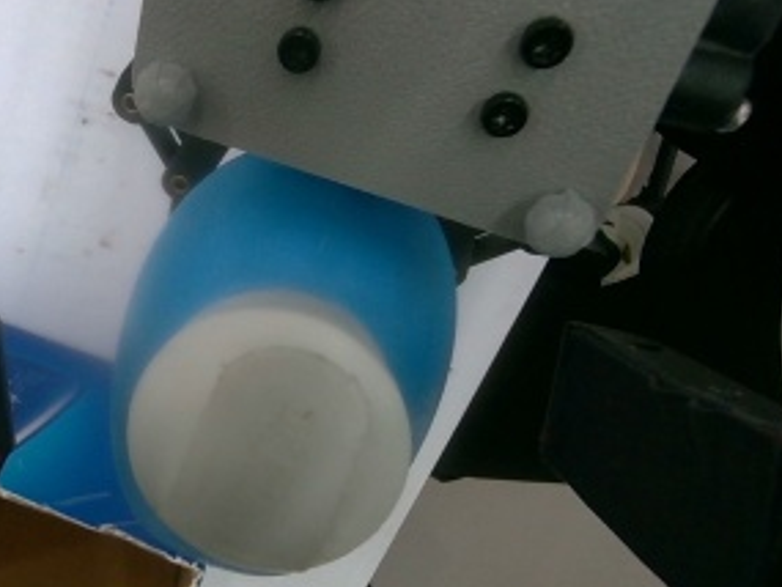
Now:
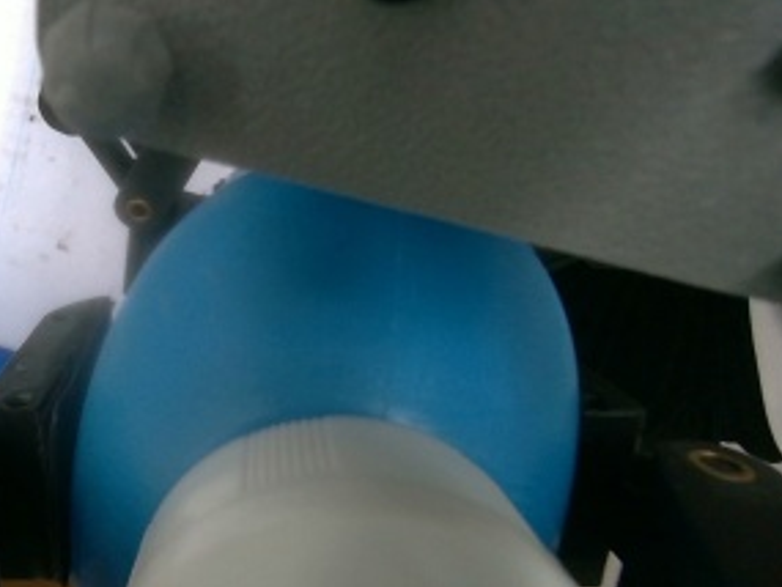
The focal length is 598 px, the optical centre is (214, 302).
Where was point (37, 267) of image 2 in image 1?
[79, 262]
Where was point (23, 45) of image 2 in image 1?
[81, 52]
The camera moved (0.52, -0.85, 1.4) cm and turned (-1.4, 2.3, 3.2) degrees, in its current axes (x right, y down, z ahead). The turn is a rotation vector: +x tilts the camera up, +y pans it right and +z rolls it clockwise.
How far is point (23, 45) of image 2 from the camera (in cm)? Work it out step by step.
In image 1: (81, 52)
Lens distortion: small
Corrected for the turn = (81, 52) rotated by (1.4, -2.3, -3.2) degrees = (40, 41)
Shift in x = 40 − 23 = 17 px
Pixels from centre = 40 − 214 = -174 px
Depth = (focal length × move right − pixels from centre × move ahead) ÷ shift = (598 × 0.52 − (-174) × 1.4) ÷ 17 = (310.96 − (-243.6)) ÷ 17 = 554.56 ÷ 17 = 32.6 cm
